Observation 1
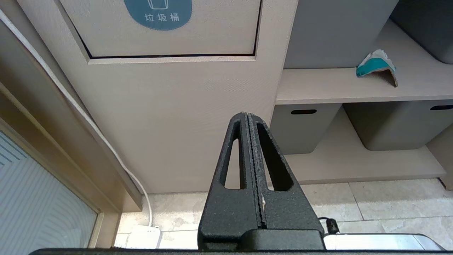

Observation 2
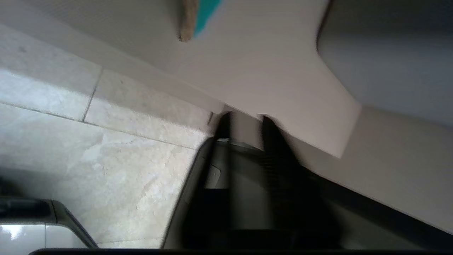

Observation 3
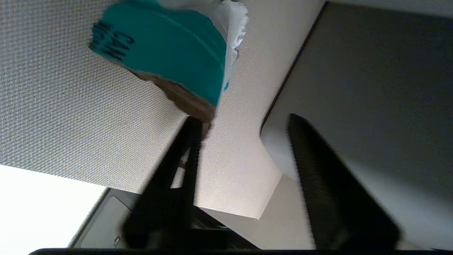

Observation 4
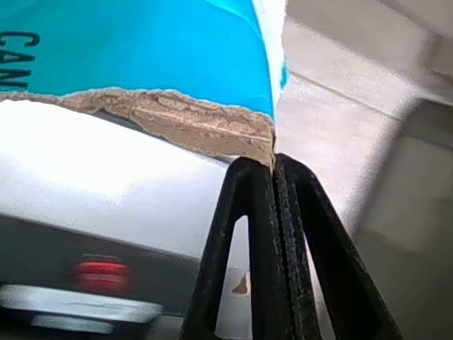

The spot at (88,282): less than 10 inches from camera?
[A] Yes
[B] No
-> B
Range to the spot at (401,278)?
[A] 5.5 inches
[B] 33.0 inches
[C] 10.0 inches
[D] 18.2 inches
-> B
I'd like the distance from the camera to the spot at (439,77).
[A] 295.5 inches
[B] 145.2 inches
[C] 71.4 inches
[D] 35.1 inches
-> D
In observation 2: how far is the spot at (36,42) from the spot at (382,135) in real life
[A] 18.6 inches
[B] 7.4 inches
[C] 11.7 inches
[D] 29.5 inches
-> D
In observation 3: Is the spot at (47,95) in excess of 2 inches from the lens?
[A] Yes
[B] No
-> A
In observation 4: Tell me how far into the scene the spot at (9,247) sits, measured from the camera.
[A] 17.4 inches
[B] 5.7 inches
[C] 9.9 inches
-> A
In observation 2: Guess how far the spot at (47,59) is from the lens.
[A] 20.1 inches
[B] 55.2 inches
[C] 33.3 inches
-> A
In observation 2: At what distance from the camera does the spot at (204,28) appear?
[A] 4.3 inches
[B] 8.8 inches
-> B
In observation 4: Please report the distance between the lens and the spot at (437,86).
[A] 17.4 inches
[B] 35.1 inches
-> B
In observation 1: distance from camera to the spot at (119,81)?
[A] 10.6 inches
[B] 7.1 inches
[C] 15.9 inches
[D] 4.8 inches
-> C
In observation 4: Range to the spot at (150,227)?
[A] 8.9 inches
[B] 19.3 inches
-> B
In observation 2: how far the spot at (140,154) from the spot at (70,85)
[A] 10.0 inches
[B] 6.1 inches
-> A
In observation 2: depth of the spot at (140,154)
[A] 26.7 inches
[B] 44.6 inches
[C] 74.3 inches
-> A
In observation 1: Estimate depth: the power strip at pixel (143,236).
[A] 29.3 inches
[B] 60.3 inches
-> A
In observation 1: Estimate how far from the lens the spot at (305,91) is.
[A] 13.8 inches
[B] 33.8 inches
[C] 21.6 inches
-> C
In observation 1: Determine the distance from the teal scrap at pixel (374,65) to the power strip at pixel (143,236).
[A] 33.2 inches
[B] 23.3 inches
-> A
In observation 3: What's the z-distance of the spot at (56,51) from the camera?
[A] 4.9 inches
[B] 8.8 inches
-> A
